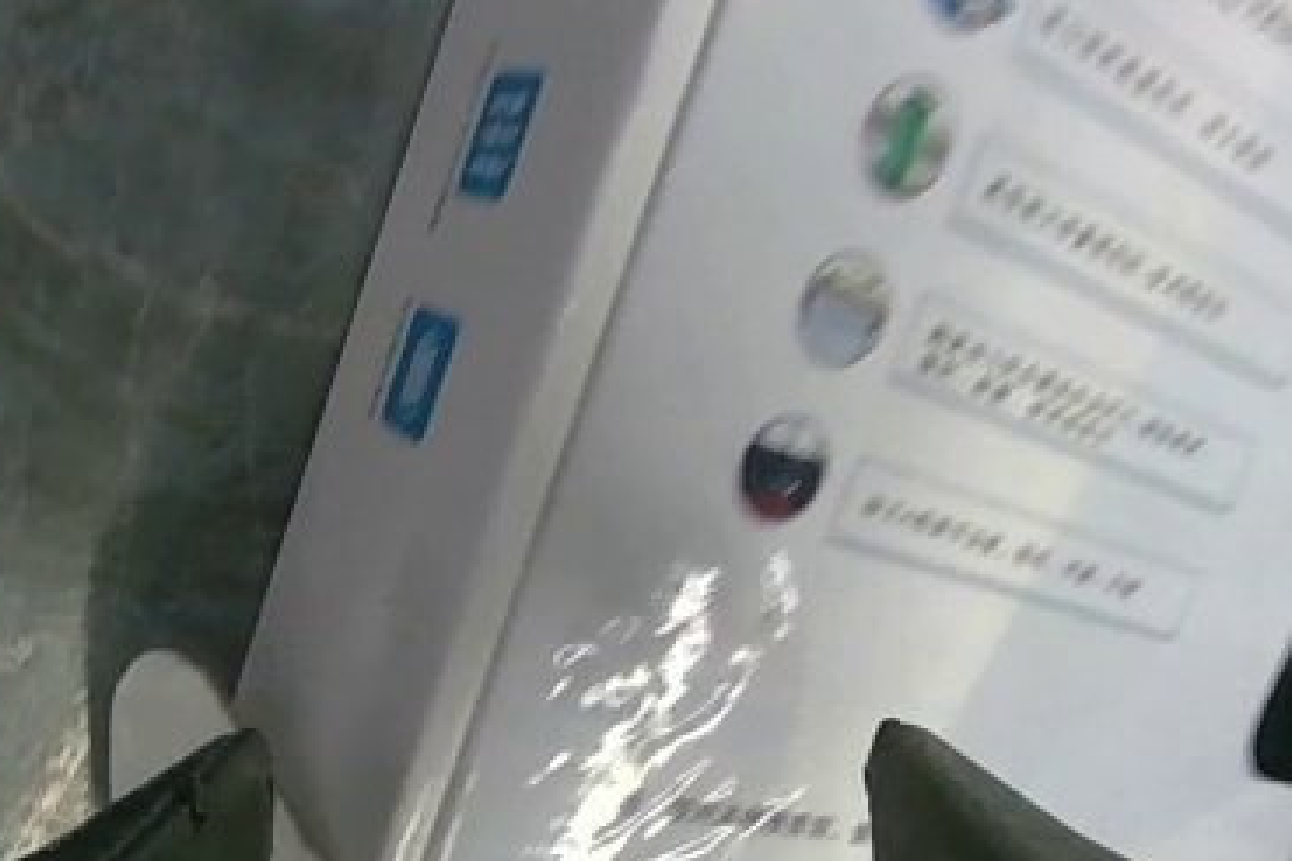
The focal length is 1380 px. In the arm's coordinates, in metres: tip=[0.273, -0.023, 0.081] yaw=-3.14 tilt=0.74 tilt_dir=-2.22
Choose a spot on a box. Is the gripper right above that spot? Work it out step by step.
Box: pixel (1027, 264)
Where the gripper would land: (528, 734)
Error right in the image ≈ 0.070 m
Error up in the image ≈ 0.050 m
Image right, in the arm's axes = (cos(yaw), sin(yaw)) = (cos(-3.14), sin(-3.14)) = (-1.000, -0.002)
Image up, in the arm's axes = (-sin(yaw), cos(yaw)) = (0.002, -1.000)
Move = error right × image right + error up × image up = 0.070 × (-1.000, -0.002) + 0.050 × (0.002, -1.000) = (-0.070, -0.050) m
New position = tip + move = (0.273, -0.023) + (-0.070, -0.050) = (0.203, -0.073) m
Distance to move = √((-0.070)² + (-0.050)²) = 0.086 m
Lined up (within 0.02 m)? 0.086 ≥ 0.02, so no
